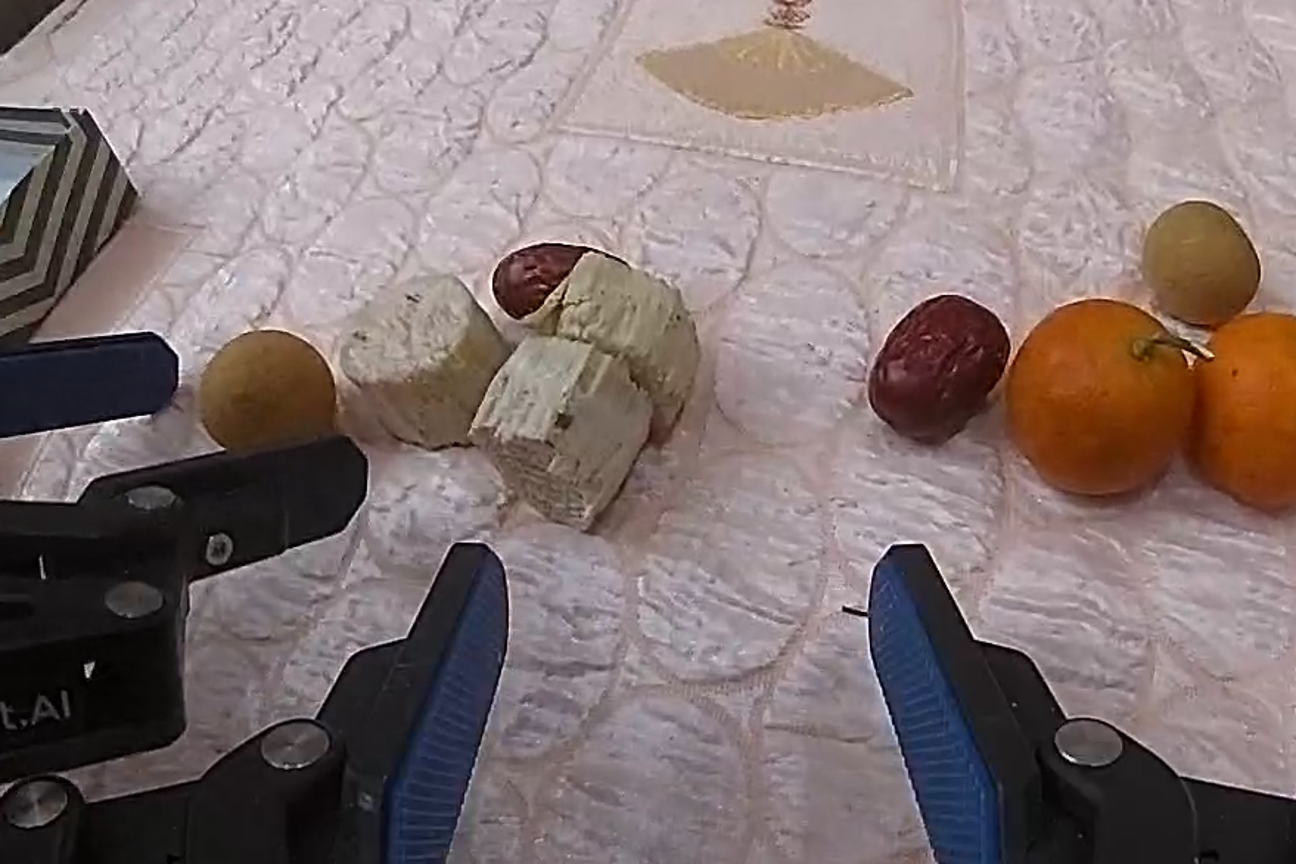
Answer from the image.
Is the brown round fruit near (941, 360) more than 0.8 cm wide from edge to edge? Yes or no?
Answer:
yes
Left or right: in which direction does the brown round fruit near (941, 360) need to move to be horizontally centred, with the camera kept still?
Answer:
left
